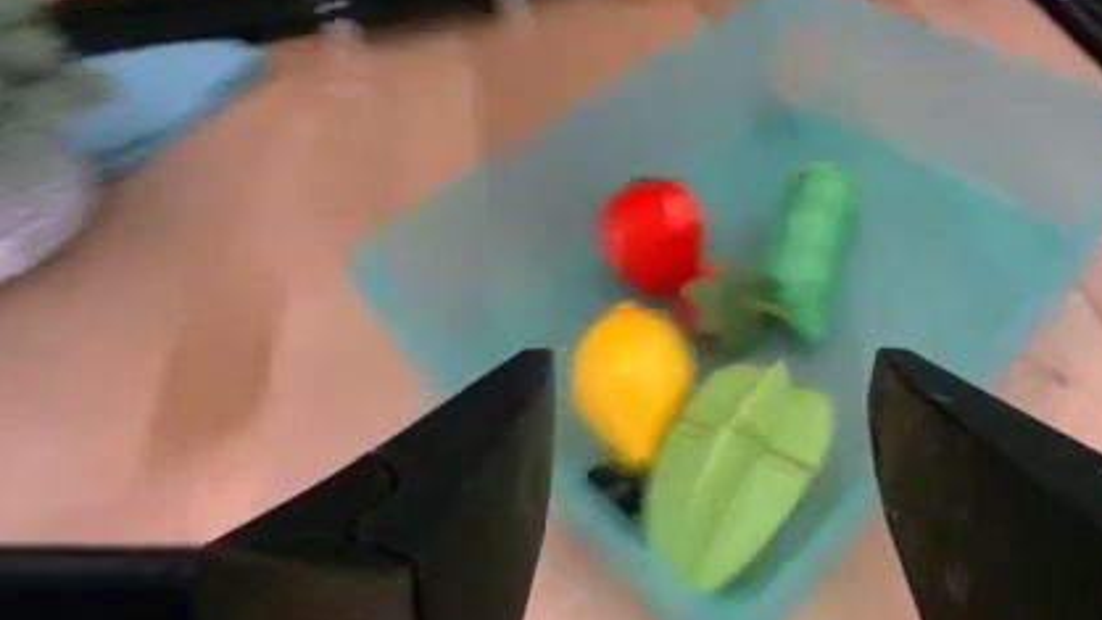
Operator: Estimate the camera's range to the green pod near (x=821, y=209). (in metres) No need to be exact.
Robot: About 0.35 metres
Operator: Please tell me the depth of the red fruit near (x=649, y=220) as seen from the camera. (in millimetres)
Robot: About 336 millimetres
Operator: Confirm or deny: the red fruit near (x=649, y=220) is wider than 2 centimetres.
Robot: Yes
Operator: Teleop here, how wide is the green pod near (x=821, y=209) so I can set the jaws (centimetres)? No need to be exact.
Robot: About 3 centimetres
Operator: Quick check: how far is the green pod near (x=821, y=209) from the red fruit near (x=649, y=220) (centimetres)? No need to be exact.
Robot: About 7 centimetres
